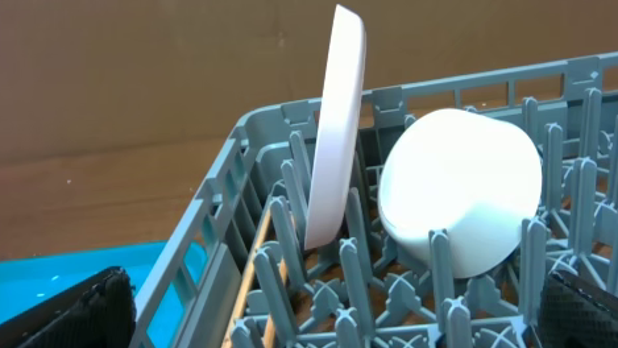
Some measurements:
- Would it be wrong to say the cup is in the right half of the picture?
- no
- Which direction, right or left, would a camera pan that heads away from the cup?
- left
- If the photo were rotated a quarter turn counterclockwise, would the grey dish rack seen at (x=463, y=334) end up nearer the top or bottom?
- top
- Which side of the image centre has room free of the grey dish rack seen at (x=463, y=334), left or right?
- left
